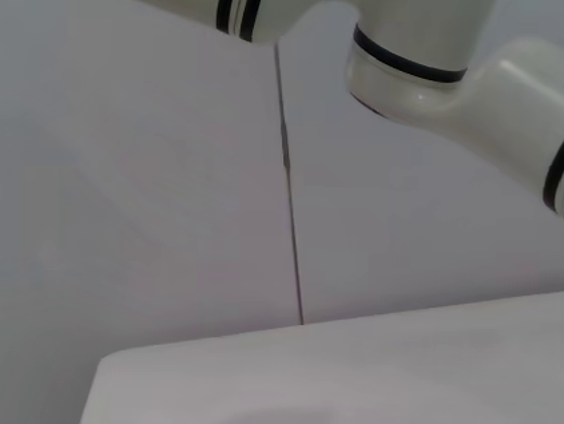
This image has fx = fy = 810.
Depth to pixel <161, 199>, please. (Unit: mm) 800 mm
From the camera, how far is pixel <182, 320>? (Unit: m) 0.828 m
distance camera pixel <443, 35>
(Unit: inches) 15.4 in
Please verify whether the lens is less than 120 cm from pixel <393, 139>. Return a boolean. True
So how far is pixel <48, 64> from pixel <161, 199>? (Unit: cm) 15.9 cm
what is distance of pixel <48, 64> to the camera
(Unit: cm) 76.5 cm
